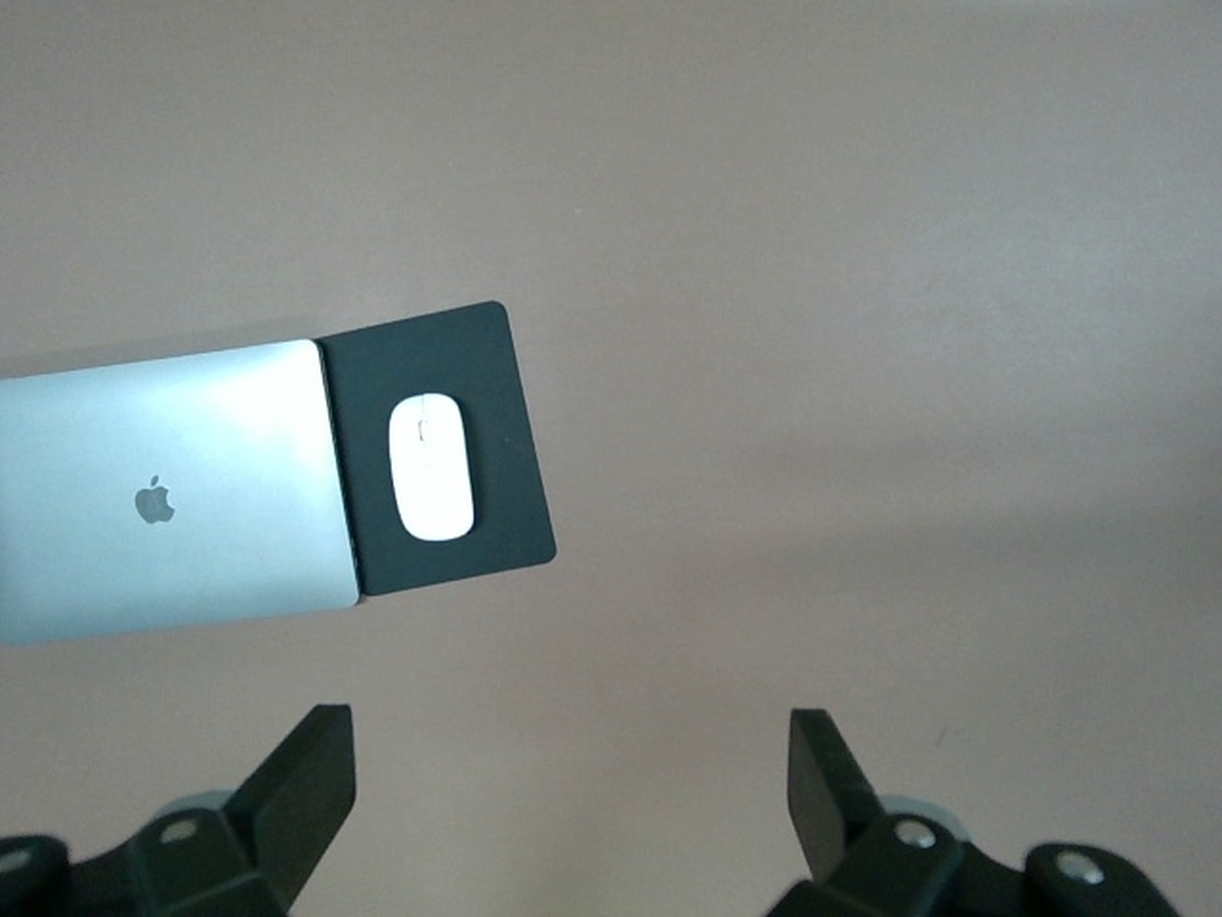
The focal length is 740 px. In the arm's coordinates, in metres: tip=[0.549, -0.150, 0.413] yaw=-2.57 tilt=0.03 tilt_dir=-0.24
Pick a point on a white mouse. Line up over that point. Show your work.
White mouse: pixel (430, 472)
Spot straight below the gripper: (615, 510)
Gap right in the image ≈ -0.141 m
Gap up in the image ≈ 0.032 m
Image right, in the arm's axes = (cos(yaw), sin(yaw)) = (cos(-2.57), sin(-2.57)) = (-0.841, -0.541)
Image up, in the arm's axes = (-sin(yaw), cos(yaw)) = (0.541, -0.841)
Move = gap right × image right + gap up × image up = -0.141 × (-0.841, -0.541) + 0.032 × (0.541, -0.841) = (0.136, 0.049) m
New position = tip + move = (0.549, -0.150) + (0.136, 0.049) = (0.685, -0.101) m
Length of the move = √(0.136² + 0.049²) = 0.145 m
Already lined up (within 0.02 m)? 0.145 ≥ 0.02, so no
